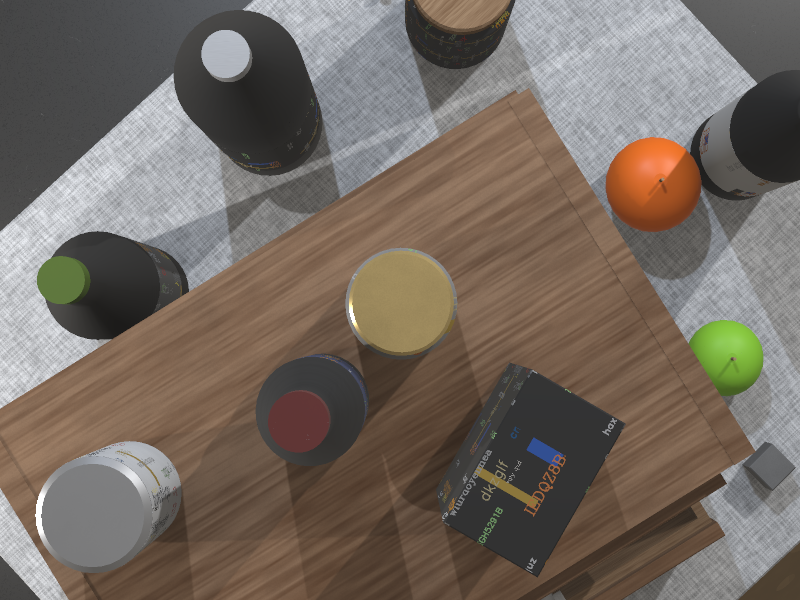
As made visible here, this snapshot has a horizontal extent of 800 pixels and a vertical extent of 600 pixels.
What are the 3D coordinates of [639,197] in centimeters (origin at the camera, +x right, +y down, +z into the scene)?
(18.7, -8.0, 118.3)

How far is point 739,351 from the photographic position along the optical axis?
46.86 inches

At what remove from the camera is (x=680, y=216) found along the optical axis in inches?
47.01

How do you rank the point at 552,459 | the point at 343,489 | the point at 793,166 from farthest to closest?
the point at 793,166
the point at 343,489
the point at 552,459

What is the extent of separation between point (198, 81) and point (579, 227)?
0.264m

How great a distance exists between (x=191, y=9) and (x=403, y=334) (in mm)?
1289

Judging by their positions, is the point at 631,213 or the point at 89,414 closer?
the point at 89,414

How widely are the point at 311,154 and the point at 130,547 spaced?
479 mm

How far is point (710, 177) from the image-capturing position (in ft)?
3.955

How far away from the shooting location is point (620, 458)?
0.975 meters

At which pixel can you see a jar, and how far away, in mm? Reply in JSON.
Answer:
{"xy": [401, 303], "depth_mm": 882}

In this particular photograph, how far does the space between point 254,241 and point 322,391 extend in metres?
0.469

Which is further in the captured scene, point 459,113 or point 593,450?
point 459,113

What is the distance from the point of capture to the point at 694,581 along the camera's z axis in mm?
1242

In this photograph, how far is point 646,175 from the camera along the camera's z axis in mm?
1180

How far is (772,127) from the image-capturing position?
103.2cm

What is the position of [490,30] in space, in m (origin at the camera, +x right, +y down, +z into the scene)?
(0.067, -0.199, 1.123)

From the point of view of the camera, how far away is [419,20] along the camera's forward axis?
1.124 meters
